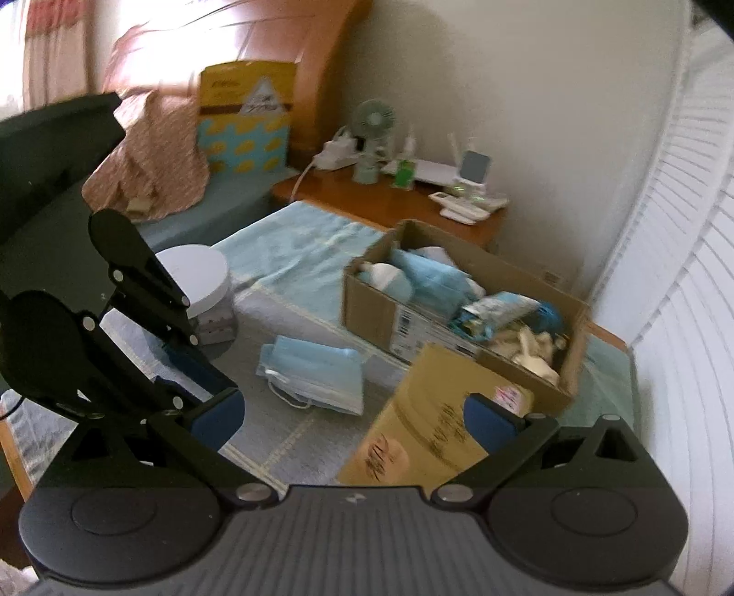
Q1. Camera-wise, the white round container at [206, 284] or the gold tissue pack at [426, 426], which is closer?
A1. gold tissue pack

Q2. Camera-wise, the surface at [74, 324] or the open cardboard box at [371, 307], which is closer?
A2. surface at [74, 324]

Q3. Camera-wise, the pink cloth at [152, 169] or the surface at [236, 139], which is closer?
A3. pink cloth at [152, 169]

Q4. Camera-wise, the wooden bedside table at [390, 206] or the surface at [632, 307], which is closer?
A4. surface at [632, 307]

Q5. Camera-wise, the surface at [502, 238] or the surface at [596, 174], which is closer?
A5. surface at [596, 174]

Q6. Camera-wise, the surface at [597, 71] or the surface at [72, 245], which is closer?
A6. surface at [72, 245]

